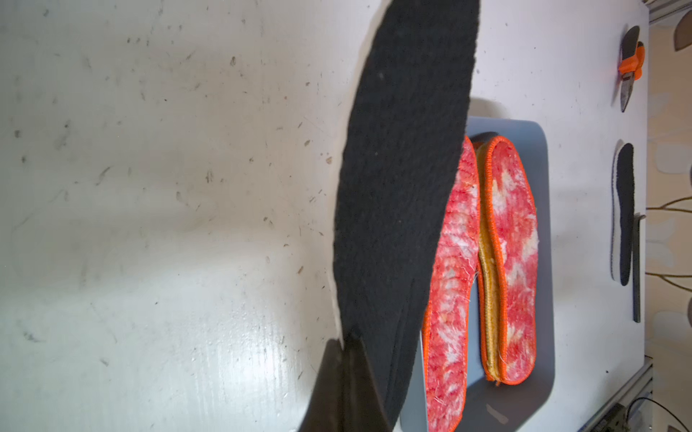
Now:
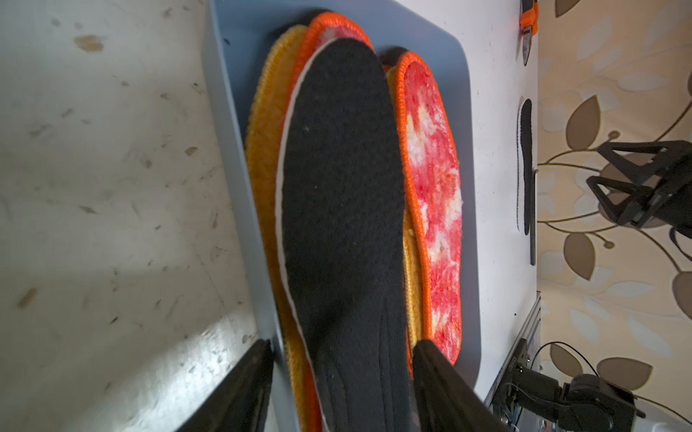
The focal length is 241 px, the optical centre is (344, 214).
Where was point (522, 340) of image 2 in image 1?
[619, 406]
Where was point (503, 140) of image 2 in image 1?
[592, 186]
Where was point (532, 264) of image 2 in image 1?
[636, 320]
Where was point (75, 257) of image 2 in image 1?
[316, 255]
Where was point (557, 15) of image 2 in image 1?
[677, 49]
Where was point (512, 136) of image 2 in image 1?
[605, 181]
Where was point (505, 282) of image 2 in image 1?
[592, 332]
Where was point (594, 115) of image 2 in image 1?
out of view
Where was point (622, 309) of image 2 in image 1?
out of view
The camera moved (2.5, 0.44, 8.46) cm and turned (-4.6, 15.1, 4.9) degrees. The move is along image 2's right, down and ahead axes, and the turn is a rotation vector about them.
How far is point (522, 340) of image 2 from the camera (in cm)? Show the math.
In image 1: (619, 406)
Lens distortion: small, but non-square pixels can throw off triangulation
Depth by eye ≈ 49.9 cm
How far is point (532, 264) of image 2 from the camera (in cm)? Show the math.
In image 1: (636, 320)
Lens distortion: small
With the camera's turn undone = (636, 320) rotated by (4.6, -15.1, -4.9) degrees = (516, 261)
Shift in x = 516 − 532 = -16 px
Pixels from centre = 516 − 344 = 172 px
Depth = (focal length × move right − pixels from centre × move ahead) / shift = (241 × 2.5 − 172 × 8.46) / (-16) = (602.5 − 1455.12) / (-16) = -852.62 / (-16) = 53.3 cm
